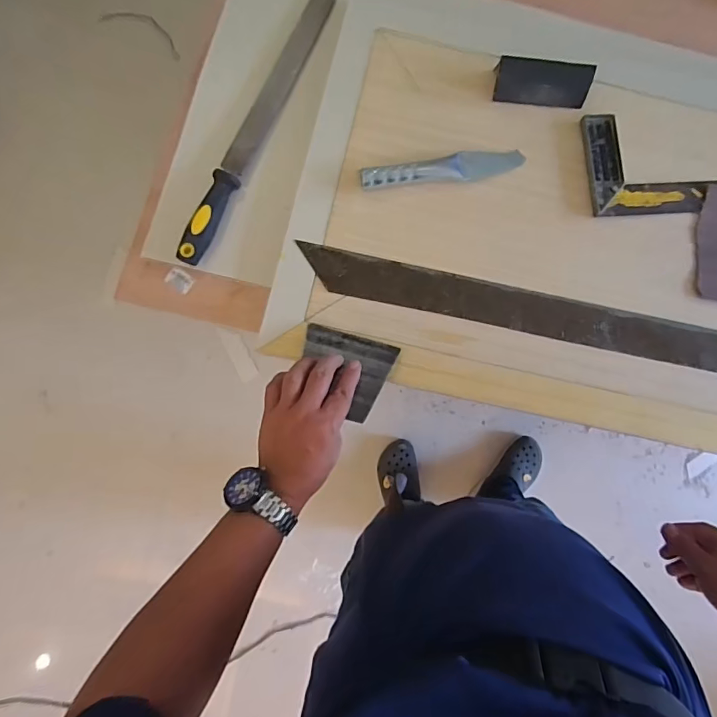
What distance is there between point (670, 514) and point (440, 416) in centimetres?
70.1

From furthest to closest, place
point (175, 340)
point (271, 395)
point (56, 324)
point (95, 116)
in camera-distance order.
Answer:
point (175, 340)
point (56, 324)
point (95, 116)
point (271, 395)

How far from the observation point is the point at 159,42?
143.9cm

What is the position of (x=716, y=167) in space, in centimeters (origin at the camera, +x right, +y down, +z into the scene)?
(51.0, -27.2, 58.6)

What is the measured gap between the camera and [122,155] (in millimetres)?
1542

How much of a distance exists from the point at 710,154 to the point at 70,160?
168.5 centimetres

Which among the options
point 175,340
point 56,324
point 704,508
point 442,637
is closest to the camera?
point 442,637

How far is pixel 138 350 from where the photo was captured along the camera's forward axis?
1.888m

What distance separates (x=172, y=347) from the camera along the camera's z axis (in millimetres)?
1985

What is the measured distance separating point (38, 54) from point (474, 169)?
1504 millimetres

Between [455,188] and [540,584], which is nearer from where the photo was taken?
[540,584]

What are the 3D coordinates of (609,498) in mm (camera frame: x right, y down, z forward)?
(717, 392, 1230)

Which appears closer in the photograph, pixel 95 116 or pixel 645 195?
pixel 645 195

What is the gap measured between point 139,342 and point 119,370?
0.136 m

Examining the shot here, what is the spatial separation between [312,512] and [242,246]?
92.4cm

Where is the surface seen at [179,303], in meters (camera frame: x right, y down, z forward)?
(-0.204, -0.066, 0.567)

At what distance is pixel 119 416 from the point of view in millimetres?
2040

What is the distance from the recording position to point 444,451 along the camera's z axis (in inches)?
50.40

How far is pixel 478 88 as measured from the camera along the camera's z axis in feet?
1.786

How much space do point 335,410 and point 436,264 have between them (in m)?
0.234

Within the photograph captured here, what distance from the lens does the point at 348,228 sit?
0.546 m

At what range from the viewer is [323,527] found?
1.301 meters

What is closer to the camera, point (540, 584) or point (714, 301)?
point (540, 584)
